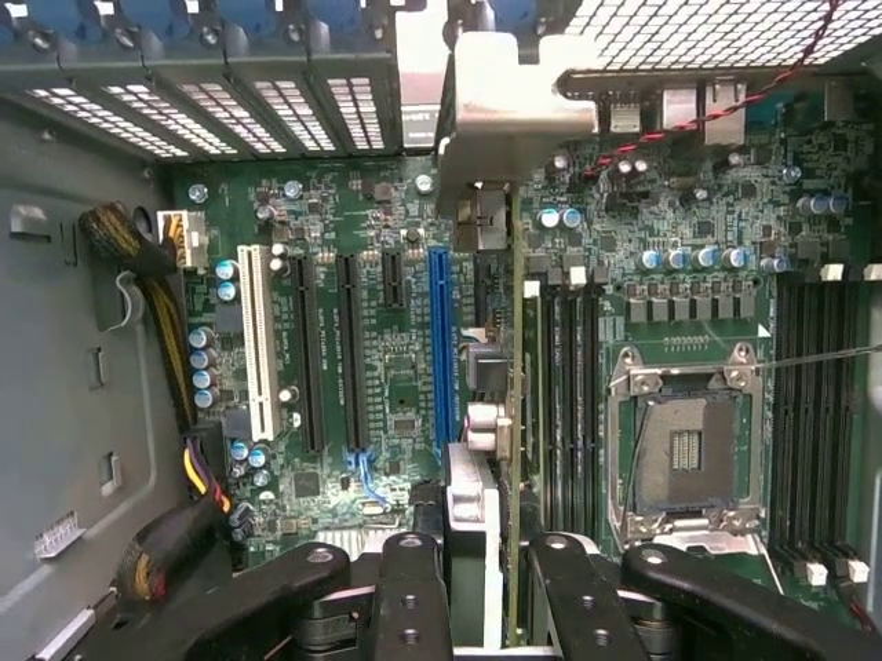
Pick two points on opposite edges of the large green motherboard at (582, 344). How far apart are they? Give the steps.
Real span ≈ 29.9 cm
Opposite edges: (214, 344), (855, 344)
Apparent span = 855 − 214 = 641 px
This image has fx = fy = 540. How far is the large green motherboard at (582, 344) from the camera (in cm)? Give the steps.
Depth = focal length × real span / apparent span = 540 × 29.9 / 641 = 25.2 cm
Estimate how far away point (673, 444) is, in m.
0.257
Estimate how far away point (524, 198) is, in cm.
24.5
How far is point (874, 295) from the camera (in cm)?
25.6
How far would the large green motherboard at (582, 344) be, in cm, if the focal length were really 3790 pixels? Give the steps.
Depth = focal length × real span / apparent span = 3790 × 29.9 / 641 = 176.8 cm
